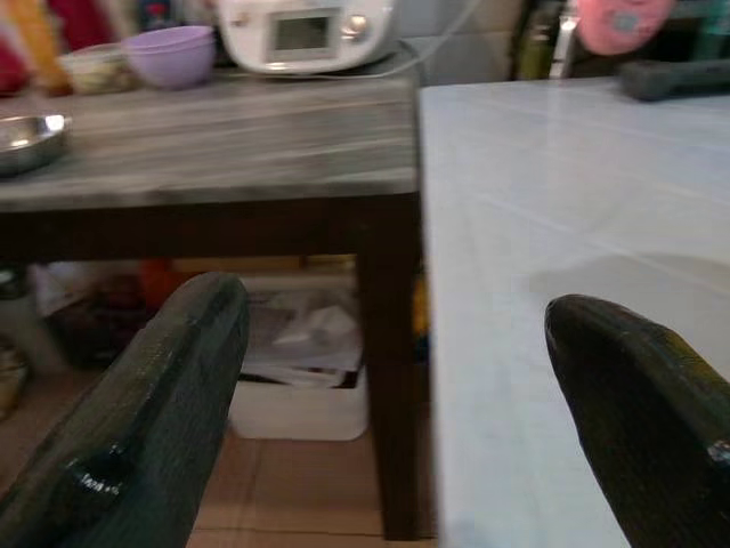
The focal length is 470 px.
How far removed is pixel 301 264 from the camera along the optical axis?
1.060 metres

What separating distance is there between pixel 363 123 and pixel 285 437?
2.435 feet

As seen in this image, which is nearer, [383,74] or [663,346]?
[663,346]

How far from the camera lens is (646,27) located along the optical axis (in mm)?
574

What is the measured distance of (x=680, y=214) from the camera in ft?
0.990

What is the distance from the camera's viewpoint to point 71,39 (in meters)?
0.932

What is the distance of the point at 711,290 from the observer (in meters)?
0.231

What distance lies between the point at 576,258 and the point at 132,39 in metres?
0.829

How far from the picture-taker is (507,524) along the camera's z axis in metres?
0.141

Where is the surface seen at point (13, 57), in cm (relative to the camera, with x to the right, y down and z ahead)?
(-64.3, -38.6, 83.1)

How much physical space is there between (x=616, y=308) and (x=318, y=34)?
748 mm

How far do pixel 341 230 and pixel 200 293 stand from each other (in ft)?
1.169

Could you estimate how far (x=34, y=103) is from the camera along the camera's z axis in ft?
2.574

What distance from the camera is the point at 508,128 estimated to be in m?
0.489

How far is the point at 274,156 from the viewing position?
0.458 m

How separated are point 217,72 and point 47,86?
0.286 meters

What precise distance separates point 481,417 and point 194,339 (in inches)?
5.21

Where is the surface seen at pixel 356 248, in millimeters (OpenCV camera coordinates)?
(-14, -24, 456)

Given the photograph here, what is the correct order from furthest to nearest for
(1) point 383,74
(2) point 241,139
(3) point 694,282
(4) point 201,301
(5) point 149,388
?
(1) point 383,74 → (2) point 241,139 → (3) point 694,282 → (4) point 201,301 → (5) point 149,388

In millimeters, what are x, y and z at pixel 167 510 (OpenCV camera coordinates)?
(-29, 33, 65)

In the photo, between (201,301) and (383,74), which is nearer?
(201,301)

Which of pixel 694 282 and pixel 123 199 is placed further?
pixel 123 199

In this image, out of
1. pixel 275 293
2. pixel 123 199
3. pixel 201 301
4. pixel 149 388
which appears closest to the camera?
pixel 149 388
